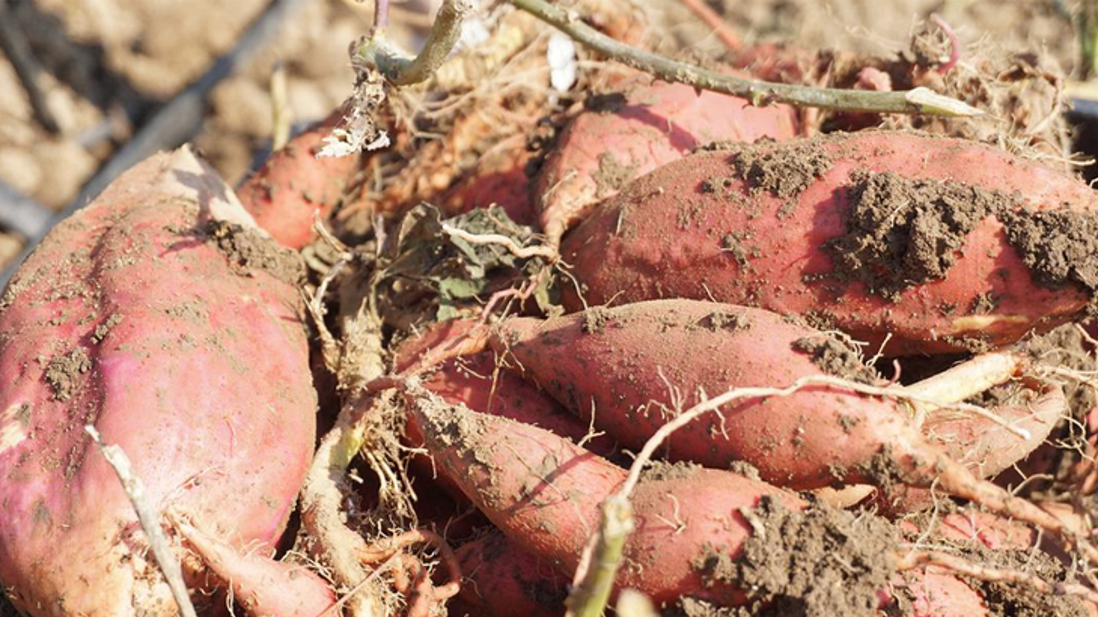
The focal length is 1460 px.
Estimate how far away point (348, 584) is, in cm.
45.3
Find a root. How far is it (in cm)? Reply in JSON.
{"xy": [350, 547], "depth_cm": 46.4}
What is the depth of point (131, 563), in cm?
43.0
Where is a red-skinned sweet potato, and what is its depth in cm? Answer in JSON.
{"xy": [667, 527], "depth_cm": 41.7}
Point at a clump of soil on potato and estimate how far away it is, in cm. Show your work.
Pixel: (812, 575)
Edge pixels: (749, 539), (874, 611)
Apparent size = √((874 - 749)² + (611 - 539)²) = 144 px
Actual size ≈ 4.0 cm
Distance = focal length · actual size / apparent size = 1460 · 4.0 / 144 = 40.6 cm
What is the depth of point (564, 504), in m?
0.433
